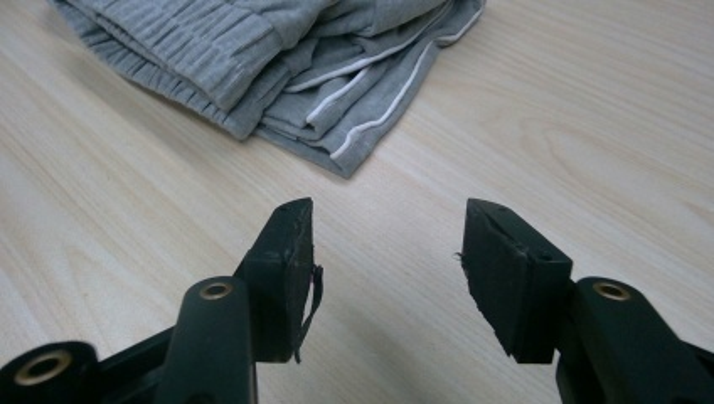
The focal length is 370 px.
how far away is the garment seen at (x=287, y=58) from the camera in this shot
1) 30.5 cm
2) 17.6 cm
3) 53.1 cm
2)
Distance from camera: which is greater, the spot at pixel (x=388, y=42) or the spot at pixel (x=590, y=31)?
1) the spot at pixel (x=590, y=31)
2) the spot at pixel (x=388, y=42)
1)
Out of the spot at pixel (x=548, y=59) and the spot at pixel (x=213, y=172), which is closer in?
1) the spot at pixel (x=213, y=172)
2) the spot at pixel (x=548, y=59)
1)
